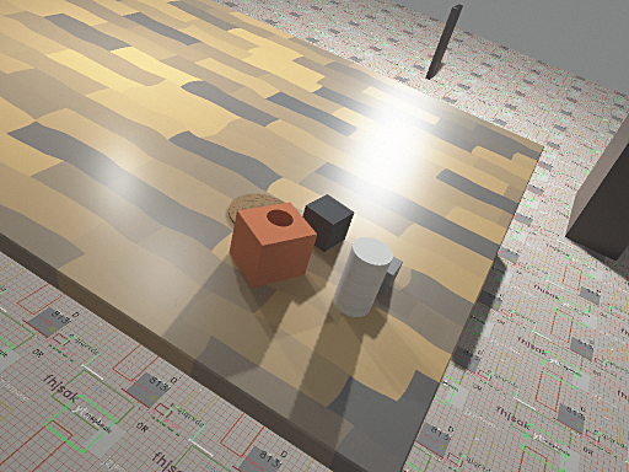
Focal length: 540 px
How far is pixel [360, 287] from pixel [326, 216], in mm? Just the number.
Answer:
125
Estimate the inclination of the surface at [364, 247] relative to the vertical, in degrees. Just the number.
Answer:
90
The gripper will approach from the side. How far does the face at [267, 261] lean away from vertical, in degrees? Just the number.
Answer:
0
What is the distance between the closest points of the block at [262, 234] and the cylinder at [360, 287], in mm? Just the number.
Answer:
44
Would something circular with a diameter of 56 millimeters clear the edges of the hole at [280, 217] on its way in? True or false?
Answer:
false
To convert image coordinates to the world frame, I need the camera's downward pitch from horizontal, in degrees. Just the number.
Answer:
37
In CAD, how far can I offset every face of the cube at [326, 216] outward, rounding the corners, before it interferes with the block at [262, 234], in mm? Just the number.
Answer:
34
